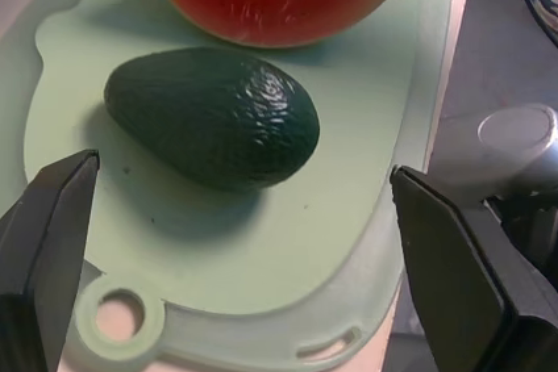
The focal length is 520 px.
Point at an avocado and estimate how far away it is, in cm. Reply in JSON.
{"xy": [219, 113], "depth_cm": 19.8}
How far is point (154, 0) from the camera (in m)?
0.293
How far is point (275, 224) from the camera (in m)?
0.245
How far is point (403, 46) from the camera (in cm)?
31.1
